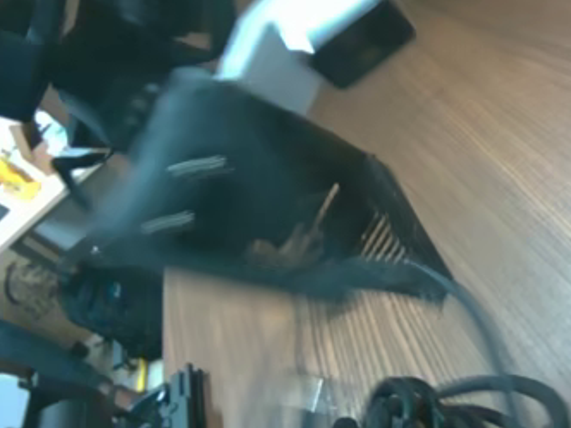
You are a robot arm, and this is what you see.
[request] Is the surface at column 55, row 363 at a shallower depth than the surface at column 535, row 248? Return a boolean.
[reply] False
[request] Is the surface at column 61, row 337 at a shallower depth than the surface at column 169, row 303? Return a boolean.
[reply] False
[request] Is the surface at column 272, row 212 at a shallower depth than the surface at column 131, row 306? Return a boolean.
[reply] True
